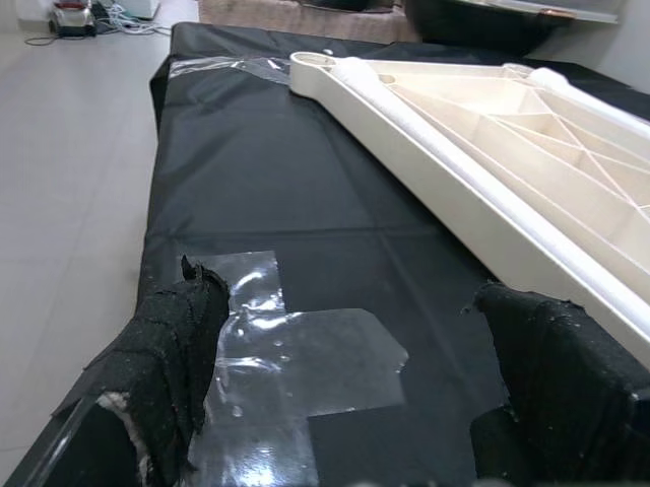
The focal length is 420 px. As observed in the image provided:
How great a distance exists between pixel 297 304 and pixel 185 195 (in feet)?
0.413

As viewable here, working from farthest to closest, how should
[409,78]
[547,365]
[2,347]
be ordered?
[2,347] > [409,78] > [547,365]

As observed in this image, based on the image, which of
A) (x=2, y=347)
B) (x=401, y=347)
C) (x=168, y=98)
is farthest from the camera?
(x=2, y=347)

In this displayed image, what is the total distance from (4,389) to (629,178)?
1072mm

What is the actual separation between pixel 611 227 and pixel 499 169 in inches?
3.65

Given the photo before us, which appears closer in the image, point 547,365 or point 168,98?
point 547,365

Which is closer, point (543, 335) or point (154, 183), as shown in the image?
point (543, 335)

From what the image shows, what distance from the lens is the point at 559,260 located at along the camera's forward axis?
231mm

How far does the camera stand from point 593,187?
0.322m

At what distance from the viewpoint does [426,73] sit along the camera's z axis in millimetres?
508

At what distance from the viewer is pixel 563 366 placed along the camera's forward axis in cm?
7.1

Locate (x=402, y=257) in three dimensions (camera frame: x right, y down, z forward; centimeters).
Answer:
(4.8, 0.9, 26.9)

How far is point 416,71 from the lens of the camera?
19.97 inches

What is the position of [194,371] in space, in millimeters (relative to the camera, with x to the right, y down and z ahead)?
(-25, 24, 77)

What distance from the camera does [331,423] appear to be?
174 millimetres

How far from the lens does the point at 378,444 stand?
6.67 inches

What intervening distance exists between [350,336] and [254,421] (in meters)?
0.065

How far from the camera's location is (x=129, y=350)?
0.213ft

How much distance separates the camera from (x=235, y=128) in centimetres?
38.3

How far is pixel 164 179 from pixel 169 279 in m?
0.107

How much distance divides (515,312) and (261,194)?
23.9 centimetres

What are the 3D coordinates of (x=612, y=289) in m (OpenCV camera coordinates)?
(0.153, 0.025, 0.220)

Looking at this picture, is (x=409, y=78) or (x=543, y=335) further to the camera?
(x=409, y=78)
